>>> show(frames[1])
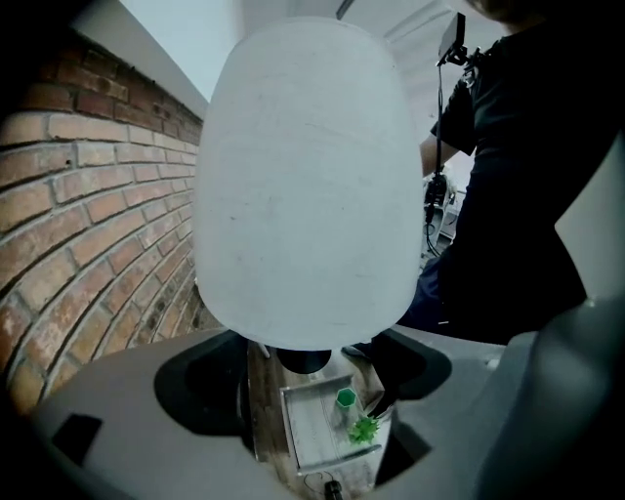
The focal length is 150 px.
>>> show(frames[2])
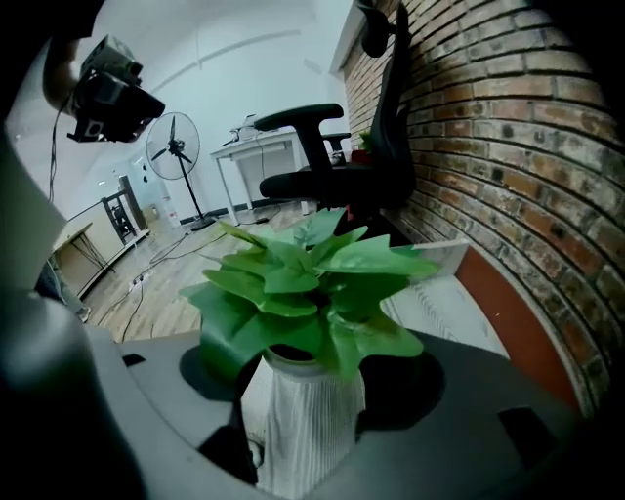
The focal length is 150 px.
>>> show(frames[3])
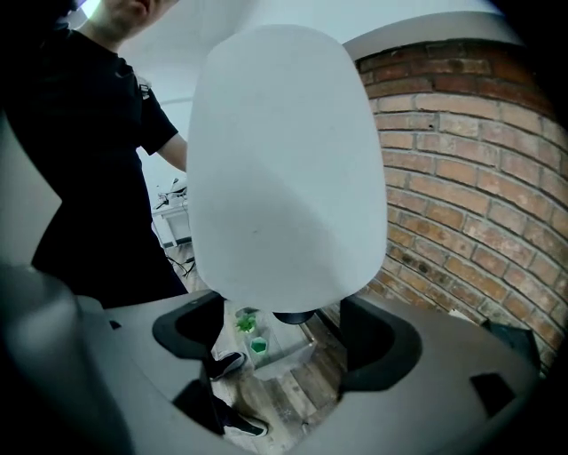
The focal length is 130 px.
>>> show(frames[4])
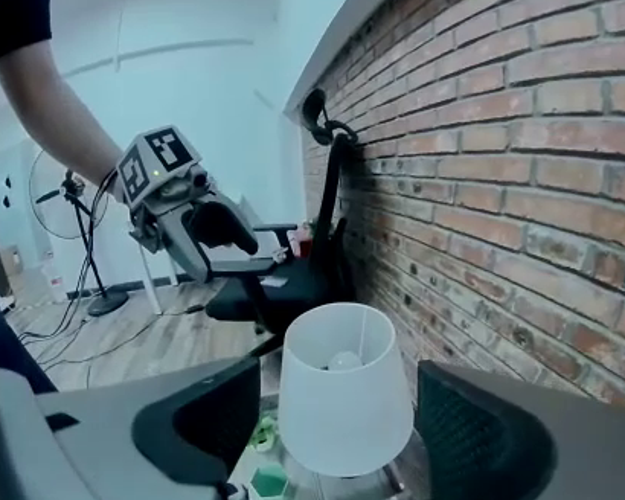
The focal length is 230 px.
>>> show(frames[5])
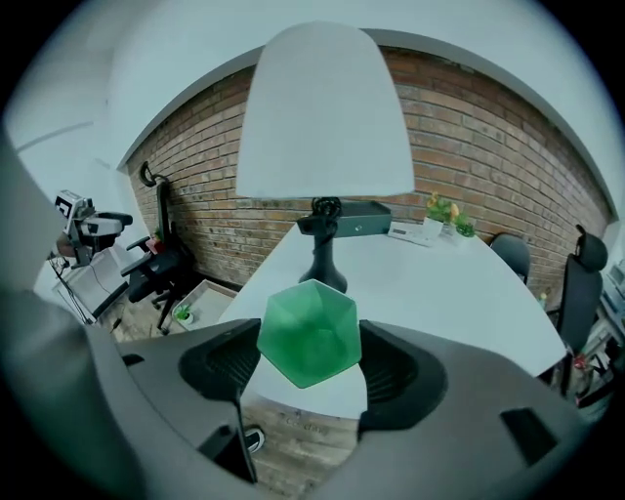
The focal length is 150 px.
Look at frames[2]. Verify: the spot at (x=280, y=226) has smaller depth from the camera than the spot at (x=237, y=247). No
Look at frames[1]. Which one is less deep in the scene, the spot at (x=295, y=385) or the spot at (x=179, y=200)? The spot at (x=179, y=200)
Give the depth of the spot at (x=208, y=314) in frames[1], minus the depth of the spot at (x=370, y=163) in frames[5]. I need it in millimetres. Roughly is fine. 481 mm
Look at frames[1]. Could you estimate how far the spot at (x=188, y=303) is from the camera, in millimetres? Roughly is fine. 447 mm
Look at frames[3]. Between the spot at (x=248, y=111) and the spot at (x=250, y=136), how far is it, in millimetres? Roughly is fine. 12 mm
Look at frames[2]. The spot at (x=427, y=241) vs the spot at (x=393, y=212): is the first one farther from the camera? No
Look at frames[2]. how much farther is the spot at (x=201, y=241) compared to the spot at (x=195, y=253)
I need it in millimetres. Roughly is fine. 191 mm
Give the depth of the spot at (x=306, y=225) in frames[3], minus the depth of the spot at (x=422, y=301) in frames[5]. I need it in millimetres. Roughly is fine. -191 mm
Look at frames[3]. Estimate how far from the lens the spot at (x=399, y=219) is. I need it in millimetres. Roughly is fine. 354 mm
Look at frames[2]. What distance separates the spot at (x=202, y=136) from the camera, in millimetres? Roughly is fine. 1376 mm
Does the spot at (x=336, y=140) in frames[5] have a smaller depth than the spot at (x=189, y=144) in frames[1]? Yes
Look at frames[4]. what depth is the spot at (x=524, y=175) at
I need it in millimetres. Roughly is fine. 289 mm
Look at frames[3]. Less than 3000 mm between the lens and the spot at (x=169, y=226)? Yes
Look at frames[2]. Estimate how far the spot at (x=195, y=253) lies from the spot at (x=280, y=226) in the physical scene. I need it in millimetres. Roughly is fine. 849 mm
